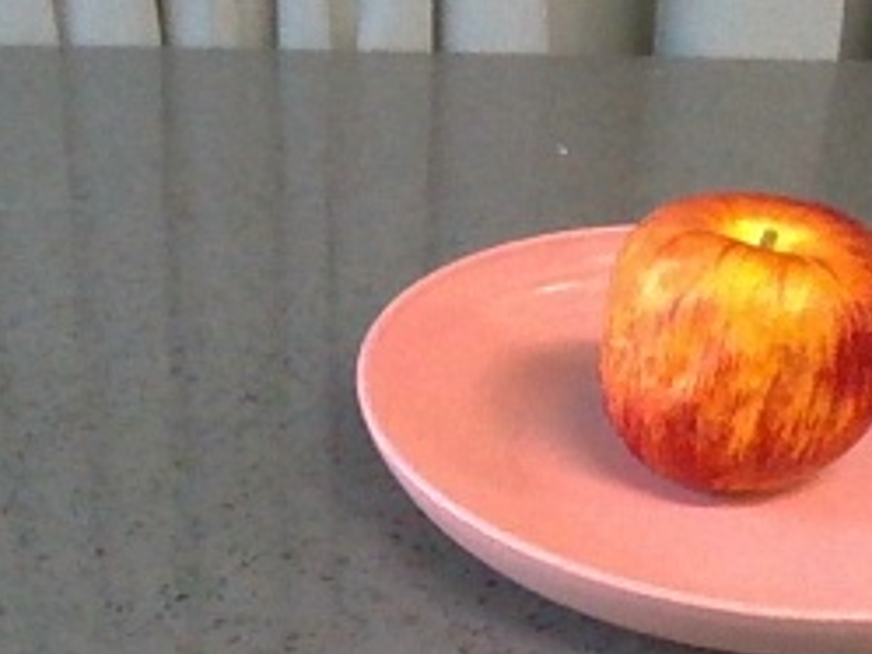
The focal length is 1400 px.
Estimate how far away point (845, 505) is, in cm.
33.9
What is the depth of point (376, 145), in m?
0.598
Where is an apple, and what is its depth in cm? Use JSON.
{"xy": [751, 347], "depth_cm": 30.5}
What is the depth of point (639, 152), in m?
0.596
